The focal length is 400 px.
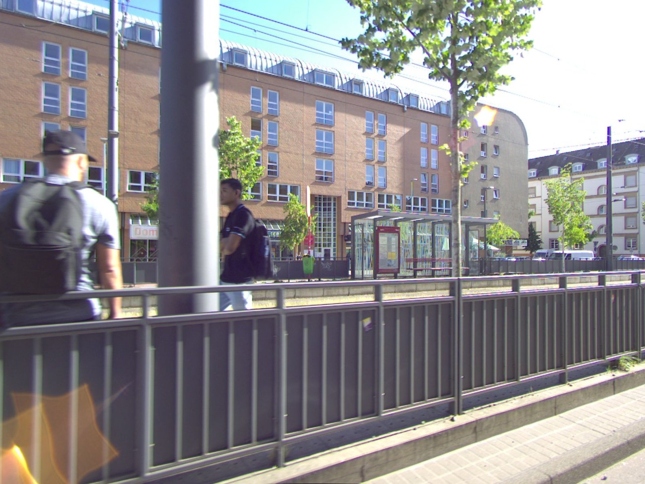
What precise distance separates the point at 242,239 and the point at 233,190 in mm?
393

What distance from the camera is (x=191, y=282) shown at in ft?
7.02

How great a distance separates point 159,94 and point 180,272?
3.00 ft

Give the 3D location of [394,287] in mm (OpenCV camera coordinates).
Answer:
(2616, 1594, 14383)

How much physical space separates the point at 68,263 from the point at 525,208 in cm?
6759

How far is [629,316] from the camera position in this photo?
4.28 metres

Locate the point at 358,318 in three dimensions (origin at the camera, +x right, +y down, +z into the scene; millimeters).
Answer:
(754, 1519, 8269)

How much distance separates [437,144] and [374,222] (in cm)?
1385

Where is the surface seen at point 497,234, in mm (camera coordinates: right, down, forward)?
(18725, -800, 42789)

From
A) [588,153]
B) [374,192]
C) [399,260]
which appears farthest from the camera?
[588,153]

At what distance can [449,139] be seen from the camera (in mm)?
4021

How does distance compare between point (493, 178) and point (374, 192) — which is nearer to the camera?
point (374, 192)

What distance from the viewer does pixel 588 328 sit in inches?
154

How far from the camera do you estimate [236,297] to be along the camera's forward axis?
3184 mm

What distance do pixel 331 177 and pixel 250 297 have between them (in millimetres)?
37382

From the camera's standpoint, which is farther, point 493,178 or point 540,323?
point 493,178

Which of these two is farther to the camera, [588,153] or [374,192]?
[588,153]

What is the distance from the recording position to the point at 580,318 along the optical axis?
3806 mm

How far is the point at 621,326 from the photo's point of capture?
427 cm

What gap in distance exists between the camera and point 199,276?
7.14 ft

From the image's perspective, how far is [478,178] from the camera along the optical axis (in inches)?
1962

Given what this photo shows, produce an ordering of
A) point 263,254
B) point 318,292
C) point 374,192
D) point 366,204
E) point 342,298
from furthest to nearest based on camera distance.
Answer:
point 366,204 > point 374,192 > point 318,292 > point 342,298 > point 263,254

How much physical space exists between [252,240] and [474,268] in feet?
67.0
